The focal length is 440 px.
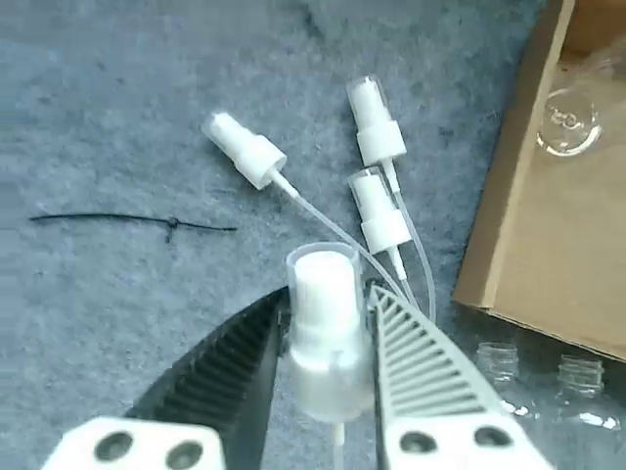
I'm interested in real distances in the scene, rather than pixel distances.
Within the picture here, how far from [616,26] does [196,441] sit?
261 millimetres

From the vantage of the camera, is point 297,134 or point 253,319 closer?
point 253,319

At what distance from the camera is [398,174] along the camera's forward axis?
23.8 cm

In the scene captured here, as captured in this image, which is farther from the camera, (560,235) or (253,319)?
(560,235)

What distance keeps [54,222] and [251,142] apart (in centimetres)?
11.6

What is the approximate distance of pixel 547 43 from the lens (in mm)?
206

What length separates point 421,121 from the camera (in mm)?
239

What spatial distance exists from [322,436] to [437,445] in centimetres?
17.5

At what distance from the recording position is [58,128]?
9.36 inches

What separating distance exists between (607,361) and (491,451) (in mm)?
212

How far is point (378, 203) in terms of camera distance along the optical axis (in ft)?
0.724

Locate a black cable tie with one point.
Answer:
[170,223]

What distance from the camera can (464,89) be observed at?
23.9 cm

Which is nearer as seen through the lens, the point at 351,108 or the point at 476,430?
the point at 476,430

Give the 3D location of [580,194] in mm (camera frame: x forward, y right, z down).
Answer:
(239, 145, -22)

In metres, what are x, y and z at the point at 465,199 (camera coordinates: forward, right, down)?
(0.237, 0.082, -0.019)

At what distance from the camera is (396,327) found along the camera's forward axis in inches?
4.60

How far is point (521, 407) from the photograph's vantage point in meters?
0.232
